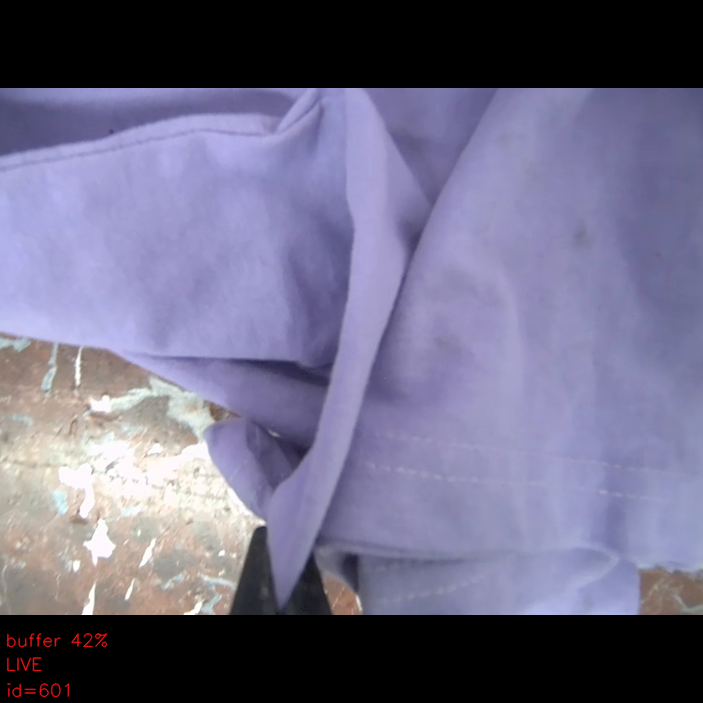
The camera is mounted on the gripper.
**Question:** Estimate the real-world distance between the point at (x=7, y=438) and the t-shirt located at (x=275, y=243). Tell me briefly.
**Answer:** Roughly 4.2 in in a straight line.

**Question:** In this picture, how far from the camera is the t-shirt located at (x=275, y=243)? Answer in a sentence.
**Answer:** It's 3.9 in away.

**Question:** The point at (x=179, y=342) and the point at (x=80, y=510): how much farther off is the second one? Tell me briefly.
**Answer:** 0.9 in more distance.

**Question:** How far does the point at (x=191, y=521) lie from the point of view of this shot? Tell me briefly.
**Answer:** Around 5.2 in.

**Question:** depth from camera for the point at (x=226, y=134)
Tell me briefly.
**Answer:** Approximately 3.4 in.

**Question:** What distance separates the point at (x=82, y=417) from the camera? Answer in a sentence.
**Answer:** It's about 4.5 in away.

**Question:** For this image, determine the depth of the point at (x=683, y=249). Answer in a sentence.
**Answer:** That's 4.8 in.

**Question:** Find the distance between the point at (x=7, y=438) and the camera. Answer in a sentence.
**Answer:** It's roughly 4.3 in from the lens.

